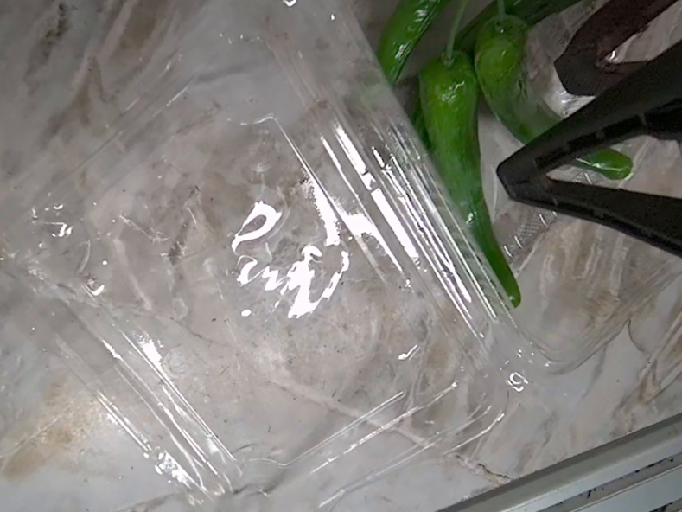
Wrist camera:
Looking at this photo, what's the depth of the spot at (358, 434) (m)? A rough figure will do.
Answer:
The depth is 0.27 meters.
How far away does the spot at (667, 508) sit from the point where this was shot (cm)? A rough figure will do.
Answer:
Close to 37 centimeters.
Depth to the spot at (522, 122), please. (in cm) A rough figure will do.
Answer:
About 24 centimeters.
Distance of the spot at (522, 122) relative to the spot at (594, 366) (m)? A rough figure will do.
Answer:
roughly 0.14 meters
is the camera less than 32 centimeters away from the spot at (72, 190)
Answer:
Yep.
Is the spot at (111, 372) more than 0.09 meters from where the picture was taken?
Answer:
Yep.
